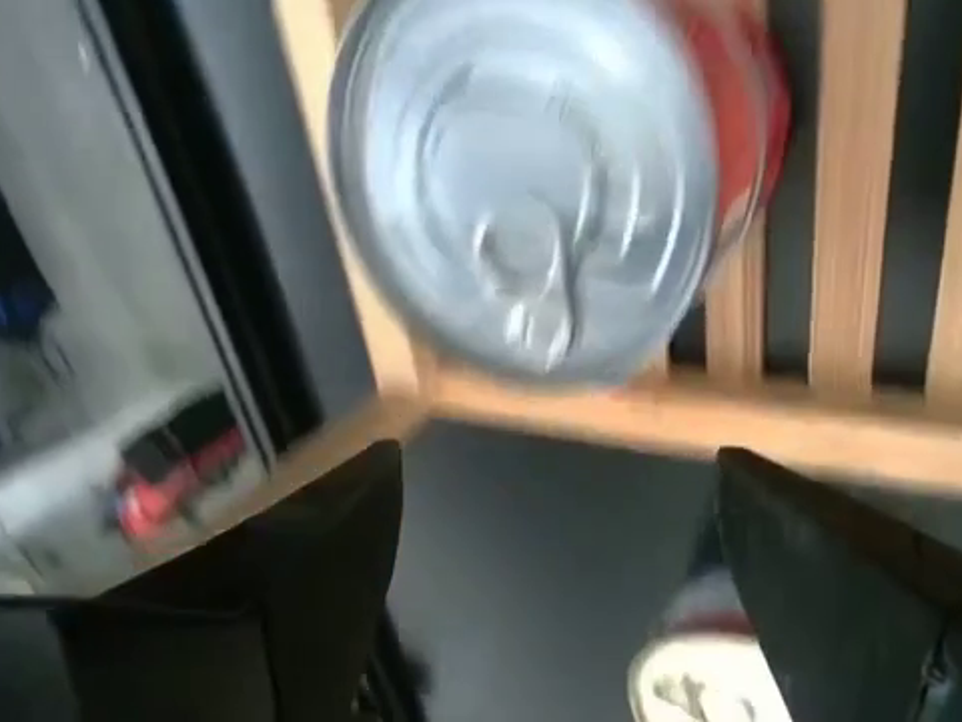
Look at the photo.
how much the gripper must go left-right, up-down and front-back for touching the silver lid at (524,153)?
I'd say 6 mm to the left, 51 mm up and 31 mm forward.

